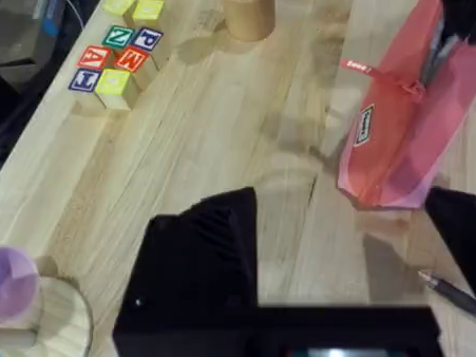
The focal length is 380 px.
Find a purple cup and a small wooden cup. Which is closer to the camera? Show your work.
Purple cup: at (5, 274), depth ≈ 30.1 cm
Small wooden cup: at (249, 12), depth ≈ 40.9 cm
Depths: 30.1 < 40.9
Answer: purple cup
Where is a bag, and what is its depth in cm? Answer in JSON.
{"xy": [408, 120], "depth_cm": 28.4}
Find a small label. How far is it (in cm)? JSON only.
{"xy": [366, 114], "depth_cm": 33.6}
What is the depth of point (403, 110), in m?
0.286
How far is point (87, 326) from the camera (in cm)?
31.8
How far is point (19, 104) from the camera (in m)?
1.369
